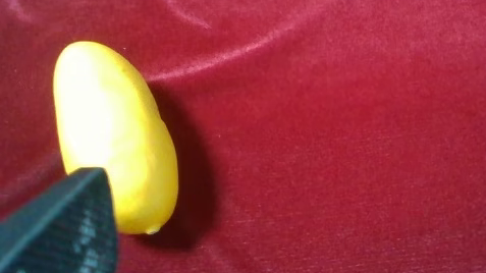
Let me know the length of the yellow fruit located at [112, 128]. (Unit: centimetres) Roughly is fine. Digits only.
12
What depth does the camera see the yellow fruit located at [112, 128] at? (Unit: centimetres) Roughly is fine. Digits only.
34
